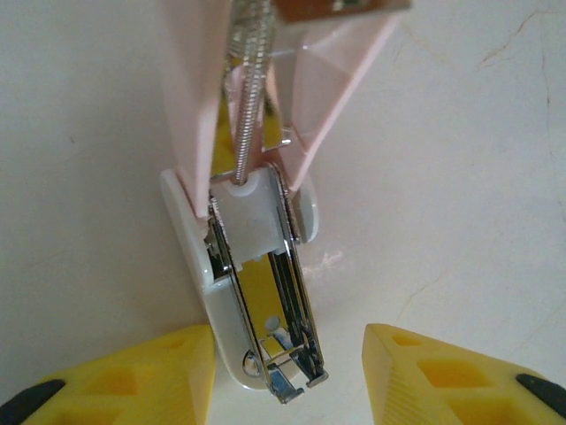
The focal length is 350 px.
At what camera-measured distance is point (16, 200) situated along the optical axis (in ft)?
0.233

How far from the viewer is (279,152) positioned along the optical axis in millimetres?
70

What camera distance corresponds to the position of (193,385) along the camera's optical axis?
0.075 m

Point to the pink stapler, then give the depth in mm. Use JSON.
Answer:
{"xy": [256, 231], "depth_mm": 73}

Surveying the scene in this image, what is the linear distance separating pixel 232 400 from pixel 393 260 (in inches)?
2.67

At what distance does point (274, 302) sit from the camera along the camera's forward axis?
81mm

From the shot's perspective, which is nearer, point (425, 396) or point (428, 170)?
point (425, 396)

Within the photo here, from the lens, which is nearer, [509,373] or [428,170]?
[509,373]

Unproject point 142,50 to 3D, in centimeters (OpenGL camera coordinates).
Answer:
(-3.1, 3.6, -7.7)

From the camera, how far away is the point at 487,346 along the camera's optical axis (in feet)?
0.494

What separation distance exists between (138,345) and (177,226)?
0.094ft

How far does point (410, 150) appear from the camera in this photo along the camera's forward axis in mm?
115

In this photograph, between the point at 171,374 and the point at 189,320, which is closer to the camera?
the point at 171,374

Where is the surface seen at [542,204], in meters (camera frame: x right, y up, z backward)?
(0.115, 0.003, -0.153)

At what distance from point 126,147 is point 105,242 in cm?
2.2

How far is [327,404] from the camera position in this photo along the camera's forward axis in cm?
11.6

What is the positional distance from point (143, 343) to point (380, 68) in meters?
0.100

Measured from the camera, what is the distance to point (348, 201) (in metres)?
0.107
